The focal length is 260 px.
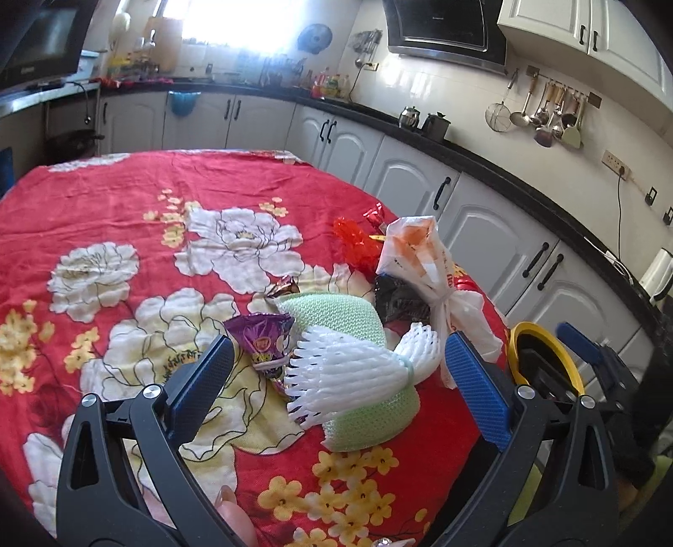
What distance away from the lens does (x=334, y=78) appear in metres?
1.650

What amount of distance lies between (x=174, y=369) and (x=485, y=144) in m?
1.516

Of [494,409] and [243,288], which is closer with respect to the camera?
[494,409]

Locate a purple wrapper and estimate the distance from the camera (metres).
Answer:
[261,341], 0.171 metres

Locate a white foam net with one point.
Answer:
(353, 370)

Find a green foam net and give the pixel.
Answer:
(358, 316)

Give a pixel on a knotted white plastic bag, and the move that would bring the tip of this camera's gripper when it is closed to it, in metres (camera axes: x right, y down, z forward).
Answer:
(421, 269), offset (0.076, -0.033, 0.093)

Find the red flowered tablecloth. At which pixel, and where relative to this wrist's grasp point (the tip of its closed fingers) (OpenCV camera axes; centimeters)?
[126, 202], offset (-30.1, -12.9, 14.3)

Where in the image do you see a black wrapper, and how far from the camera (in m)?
(399, 300), 0.247 m

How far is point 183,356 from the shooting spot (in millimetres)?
153

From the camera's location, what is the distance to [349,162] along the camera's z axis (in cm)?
117.1

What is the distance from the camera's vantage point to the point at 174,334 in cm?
16.4

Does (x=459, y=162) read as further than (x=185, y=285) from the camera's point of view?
Yes

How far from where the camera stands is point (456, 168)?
76.1 cm

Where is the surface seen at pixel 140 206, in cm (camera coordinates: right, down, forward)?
(-27.3, -8.6, 27.8)

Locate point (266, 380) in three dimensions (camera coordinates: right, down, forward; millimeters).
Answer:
(-50, 80, 167)

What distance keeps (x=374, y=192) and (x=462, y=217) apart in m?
0.424

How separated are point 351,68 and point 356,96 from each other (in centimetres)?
31.9

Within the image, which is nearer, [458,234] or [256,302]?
[256,302]

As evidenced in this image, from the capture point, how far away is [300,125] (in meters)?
1.437

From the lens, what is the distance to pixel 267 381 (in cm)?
16.7

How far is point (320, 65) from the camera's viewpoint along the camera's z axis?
1.716 metres

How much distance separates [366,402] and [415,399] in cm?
7.0
